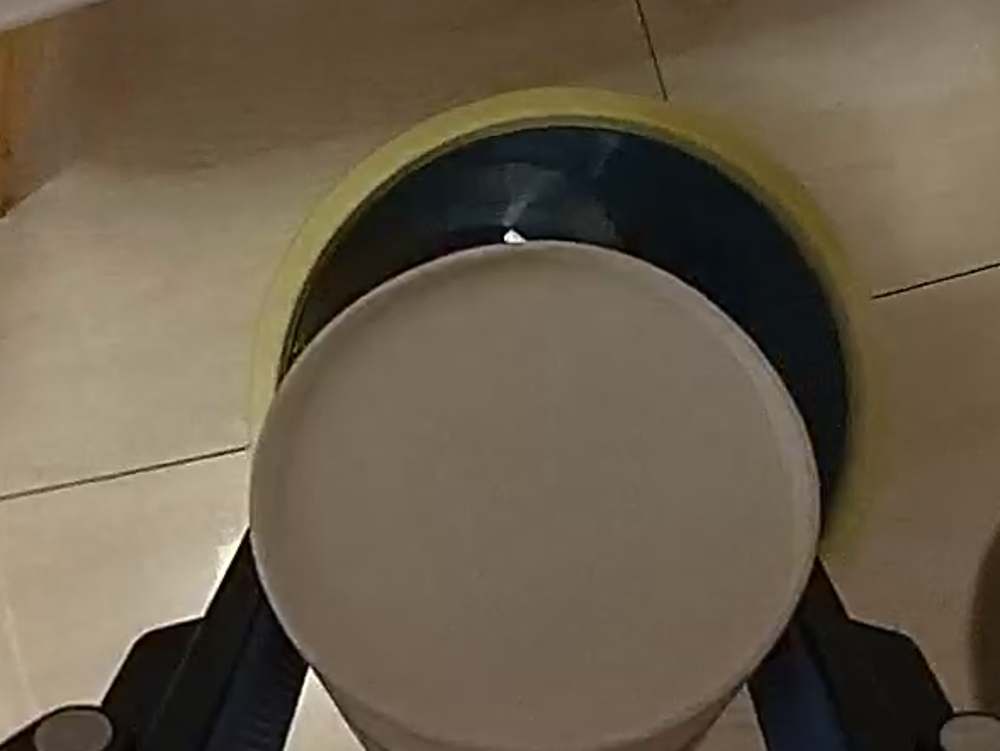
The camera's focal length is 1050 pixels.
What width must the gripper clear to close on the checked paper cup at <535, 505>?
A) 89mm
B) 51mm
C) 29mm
B)
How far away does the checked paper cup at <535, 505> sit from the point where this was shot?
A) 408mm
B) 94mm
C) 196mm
B)
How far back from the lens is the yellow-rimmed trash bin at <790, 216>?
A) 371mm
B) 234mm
A)
